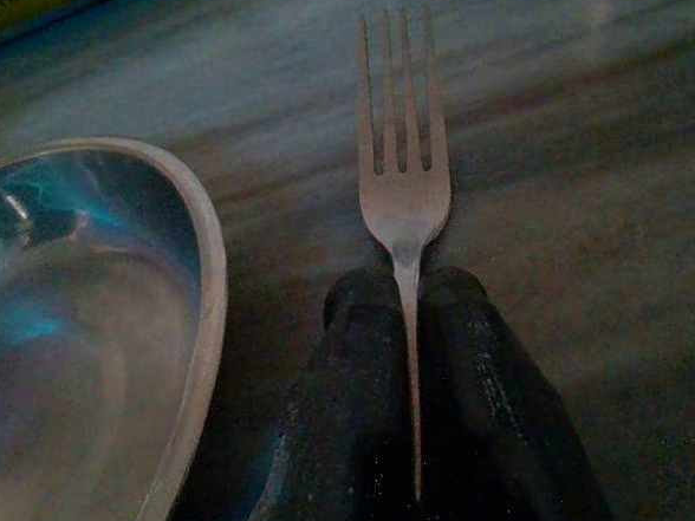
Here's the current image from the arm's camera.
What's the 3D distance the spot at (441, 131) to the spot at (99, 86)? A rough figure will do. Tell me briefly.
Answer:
Just about 0.17 meters.
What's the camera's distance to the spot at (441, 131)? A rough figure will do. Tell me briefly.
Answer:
Depth: 0.13 meters.
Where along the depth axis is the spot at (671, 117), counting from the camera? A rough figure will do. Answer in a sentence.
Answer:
Its depth is about 0.11 meters.
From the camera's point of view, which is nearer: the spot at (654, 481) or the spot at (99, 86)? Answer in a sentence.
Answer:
The spot at (654, 481) is the nearer one.
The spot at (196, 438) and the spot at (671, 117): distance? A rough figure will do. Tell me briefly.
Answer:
Best guess: 0.12 meters.
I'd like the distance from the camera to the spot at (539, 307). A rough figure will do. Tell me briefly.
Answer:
Maybe 0.09 meters.
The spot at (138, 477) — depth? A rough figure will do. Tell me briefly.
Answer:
Approximately 0.10 meters.
